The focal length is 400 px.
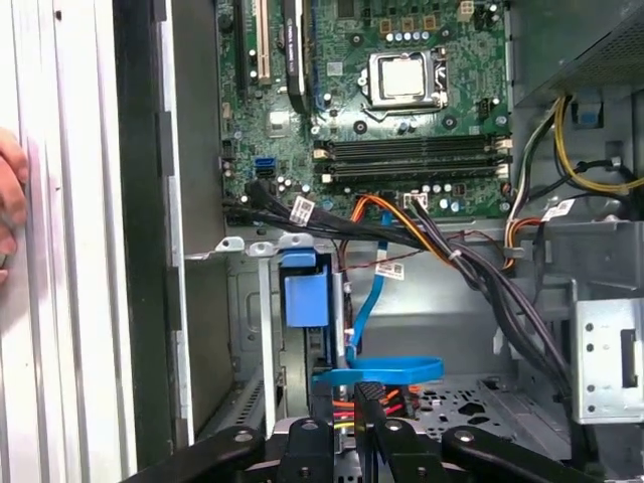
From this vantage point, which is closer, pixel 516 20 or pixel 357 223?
pixel 357 223

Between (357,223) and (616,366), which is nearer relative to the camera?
(616,366)

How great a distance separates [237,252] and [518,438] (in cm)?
22.0

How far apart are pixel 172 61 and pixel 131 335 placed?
0.136 meters

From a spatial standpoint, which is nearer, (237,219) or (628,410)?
(628,410)

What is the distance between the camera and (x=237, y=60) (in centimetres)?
33.8

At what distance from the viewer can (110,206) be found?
37.5 centimetres

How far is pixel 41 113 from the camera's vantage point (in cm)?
37.7

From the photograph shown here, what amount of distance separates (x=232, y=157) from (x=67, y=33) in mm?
212

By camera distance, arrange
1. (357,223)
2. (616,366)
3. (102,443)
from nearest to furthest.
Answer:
(616,366), (357,223), (102,443)

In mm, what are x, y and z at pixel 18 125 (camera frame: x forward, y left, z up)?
(378, 289, 117)

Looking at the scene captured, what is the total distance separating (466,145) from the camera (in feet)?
1.084

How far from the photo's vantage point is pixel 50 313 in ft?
1.246

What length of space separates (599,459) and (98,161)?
44.1 centimetres

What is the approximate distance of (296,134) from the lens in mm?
345

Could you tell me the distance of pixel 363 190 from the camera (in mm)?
324

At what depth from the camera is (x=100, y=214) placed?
1.233ft

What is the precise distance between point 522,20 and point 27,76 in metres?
0.450

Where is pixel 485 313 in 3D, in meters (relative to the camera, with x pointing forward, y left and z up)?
(0.357, -0.148, -0.059)

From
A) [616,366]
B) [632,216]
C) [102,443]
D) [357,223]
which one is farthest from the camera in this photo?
[102,443]

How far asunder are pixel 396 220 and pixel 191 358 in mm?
176

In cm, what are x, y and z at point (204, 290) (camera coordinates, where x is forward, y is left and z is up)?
(29.5, 8.5, -3.2)

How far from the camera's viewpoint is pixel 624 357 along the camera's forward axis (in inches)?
7.58
